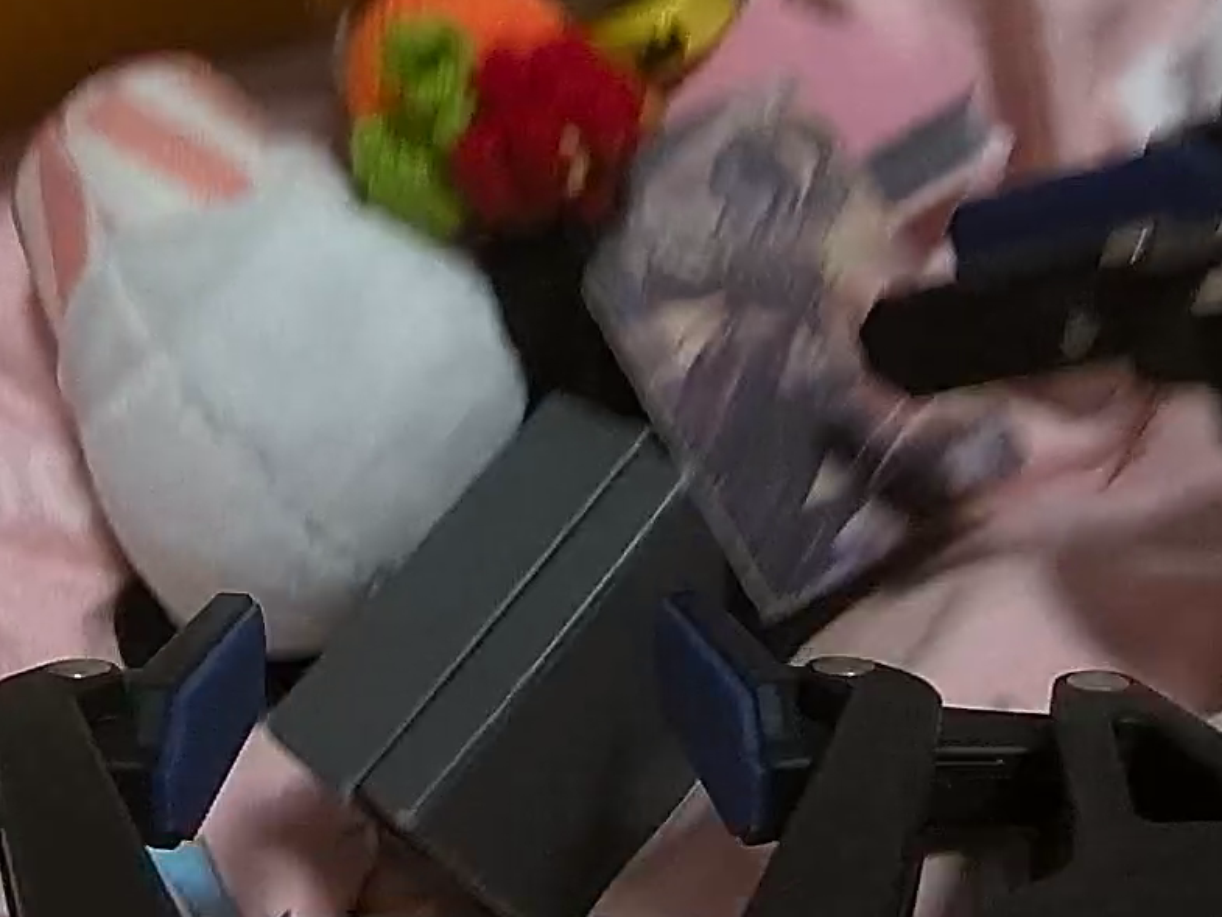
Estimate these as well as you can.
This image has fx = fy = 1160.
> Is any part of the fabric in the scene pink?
Yes, pink fabric is visible in the scene.
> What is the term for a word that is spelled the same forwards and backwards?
Such a word is called a palindrome.
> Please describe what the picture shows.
The picture shows a gripper with blue pads positioned around a dark grey box, with a white plush object, a brightly coloured cluster of items and a blurred illustrated item lying nearby on pink fabric.
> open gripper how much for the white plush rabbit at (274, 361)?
About 0.068 m
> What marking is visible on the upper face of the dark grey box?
Thin, light, straight lines run along the dark grey box.
